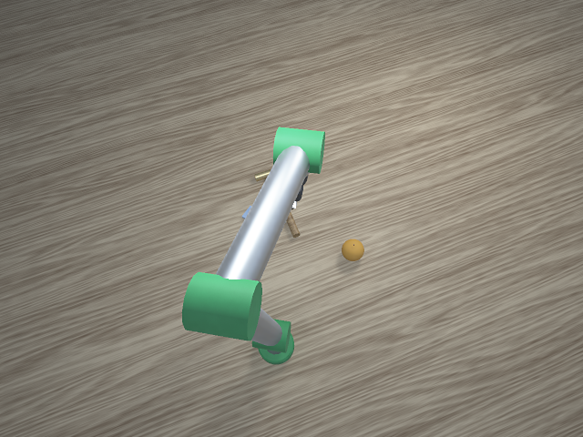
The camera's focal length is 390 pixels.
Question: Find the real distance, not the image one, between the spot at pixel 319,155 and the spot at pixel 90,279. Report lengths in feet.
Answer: ~3.0ft.

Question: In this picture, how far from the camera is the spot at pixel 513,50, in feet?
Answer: ~5.4ft.

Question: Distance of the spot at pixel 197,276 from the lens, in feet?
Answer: ~1.6ft.

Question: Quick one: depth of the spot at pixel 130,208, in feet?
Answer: ~4.4ft.

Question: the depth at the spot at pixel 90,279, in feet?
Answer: ~4.0ft.

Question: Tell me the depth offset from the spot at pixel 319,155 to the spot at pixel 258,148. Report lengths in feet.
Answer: ~2.5ft.

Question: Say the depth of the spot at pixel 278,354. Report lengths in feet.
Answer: ~3.4ft.

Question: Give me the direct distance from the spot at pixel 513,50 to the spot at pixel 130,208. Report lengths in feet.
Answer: ~5.4ft.

